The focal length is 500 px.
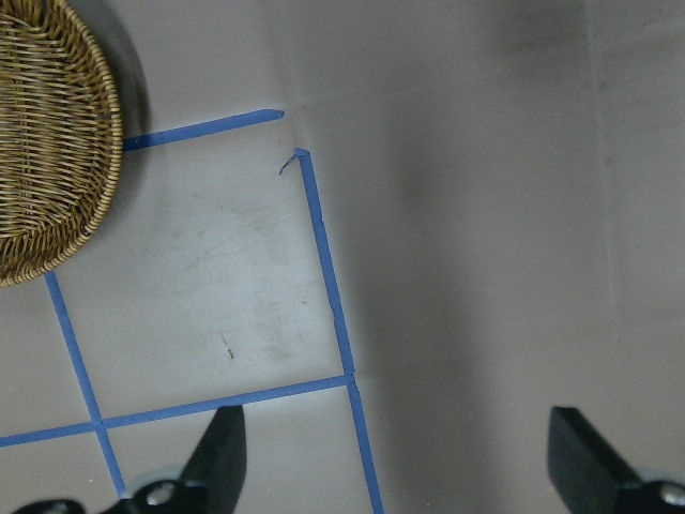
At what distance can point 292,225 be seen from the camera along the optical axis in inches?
16.32

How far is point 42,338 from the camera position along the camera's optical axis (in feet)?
1.442

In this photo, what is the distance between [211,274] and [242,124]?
12.8 centimetres

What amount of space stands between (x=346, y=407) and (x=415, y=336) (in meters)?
0.092

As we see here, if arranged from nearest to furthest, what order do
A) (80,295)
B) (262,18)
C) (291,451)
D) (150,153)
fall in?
(262,18), (150,153), (80,295), (291,451)

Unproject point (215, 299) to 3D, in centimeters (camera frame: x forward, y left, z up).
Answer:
(43.0, 11.7, -3.7)

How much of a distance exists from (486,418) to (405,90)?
0.296m

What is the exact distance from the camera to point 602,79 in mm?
385

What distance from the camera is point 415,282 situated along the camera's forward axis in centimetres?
42.5

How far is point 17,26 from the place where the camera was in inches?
14.81

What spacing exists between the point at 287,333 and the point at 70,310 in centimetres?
19.0

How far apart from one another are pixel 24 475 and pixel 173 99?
0.385 metres

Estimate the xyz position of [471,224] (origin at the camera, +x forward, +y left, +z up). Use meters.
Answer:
(0.413, -0.099, 0.026)

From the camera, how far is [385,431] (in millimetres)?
458

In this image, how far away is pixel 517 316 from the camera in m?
0.432

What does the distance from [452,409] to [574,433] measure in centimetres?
35.3

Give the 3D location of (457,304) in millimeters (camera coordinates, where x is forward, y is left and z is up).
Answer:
(430, -91, -42)

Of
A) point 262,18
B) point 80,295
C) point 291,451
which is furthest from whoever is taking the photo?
point 291,451

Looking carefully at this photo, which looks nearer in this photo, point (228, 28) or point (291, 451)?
point (228, 28)

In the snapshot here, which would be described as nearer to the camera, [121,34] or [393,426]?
[121,34]

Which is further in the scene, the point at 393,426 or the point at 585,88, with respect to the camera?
the point at 393,426

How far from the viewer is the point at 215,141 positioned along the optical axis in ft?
1.309

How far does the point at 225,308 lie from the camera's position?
0.432 meters
